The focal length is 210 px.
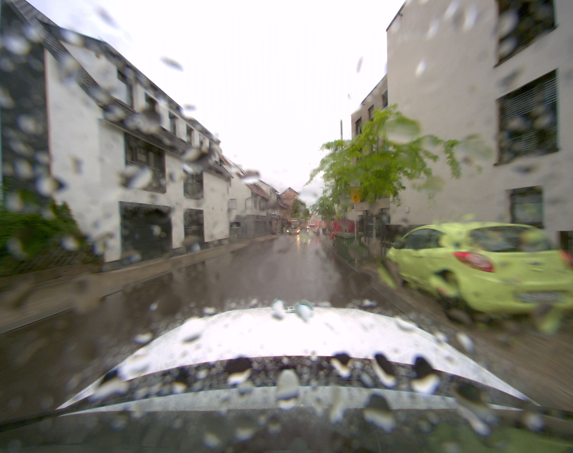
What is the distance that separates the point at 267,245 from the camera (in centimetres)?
1781

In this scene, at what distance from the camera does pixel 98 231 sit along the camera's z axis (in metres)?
7.64

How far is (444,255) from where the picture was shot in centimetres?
350

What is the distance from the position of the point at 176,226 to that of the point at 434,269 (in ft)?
38.8

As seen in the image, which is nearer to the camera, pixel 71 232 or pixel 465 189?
pixel 71 232

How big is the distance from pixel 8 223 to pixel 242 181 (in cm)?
2234

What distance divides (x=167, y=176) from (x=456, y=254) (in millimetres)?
12250

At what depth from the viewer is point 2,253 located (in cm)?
511

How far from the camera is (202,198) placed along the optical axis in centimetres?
1467

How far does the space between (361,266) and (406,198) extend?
695 cm

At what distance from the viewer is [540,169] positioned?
6629mm

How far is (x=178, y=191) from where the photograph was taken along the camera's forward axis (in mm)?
11859

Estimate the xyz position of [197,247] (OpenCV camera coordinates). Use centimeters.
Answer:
(-598, 140, 1372)

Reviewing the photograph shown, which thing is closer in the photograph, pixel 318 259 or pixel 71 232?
pixel 71 232

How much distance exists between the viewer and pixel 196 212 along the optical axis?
1422cm

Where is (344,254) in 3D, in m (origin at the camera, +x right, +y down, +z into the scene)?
(2.48, 1.34, 9.80)

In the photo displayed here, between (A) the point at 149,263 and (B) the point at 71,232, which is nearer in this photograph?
(B) the point at 71,232

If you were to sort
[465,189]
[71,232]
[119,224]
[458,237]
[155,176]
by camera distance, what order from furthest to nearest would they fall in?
[155,176], [465,189], [119,224], [71,232], [458,237]

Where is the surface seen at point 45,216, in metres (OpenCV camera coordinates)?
(-7.16, -0.25, 6.27)

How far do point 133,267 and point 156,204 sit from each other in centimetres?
310

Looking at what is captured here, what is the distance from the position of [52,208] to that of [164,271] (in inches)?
147

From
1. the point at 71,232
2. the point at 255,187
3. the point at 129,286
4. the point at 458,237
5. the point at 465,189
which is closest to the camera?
the point at 458,237

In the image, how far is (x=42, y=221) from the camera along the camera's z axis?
601 centimetres
